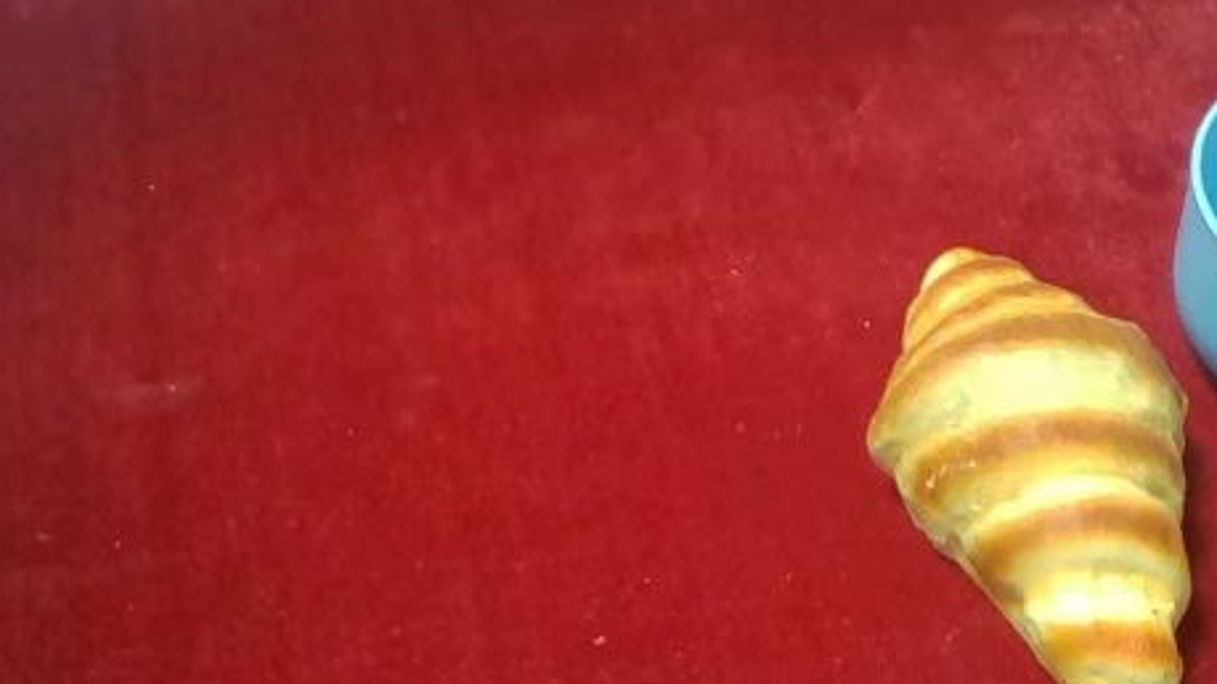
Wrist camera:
Would a gripper entering from the right border of the photo reach the croissant sooner than one entering from the left border? -> yes
After flipping this image so top swaps with bottom, is the croissant on the right or left? -> right
